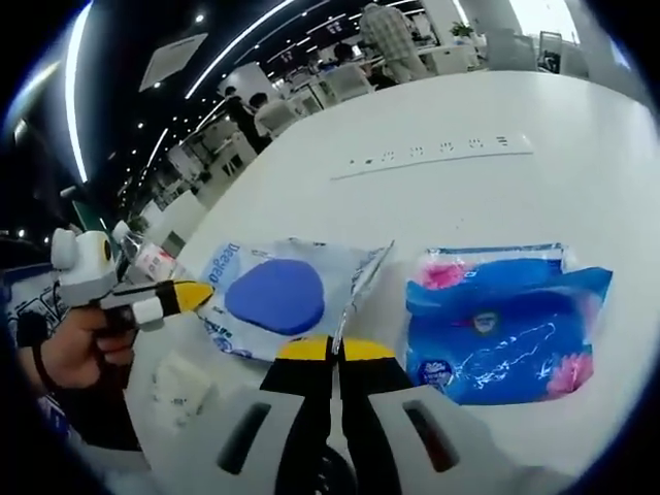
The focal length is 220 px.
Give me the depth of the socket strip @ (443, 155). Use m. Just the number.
0.233
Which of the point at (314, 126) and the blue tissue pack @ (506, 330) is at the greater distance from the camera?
point at (314, 126)
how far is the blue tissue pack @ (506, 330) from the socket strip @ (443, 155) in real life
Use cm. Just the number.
22.4
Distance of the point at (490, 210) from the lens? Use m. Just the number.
0.155
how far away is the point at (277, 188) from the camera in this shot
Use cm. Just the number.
40.4
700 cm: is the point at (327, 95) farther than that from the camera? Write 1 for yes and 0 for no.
0
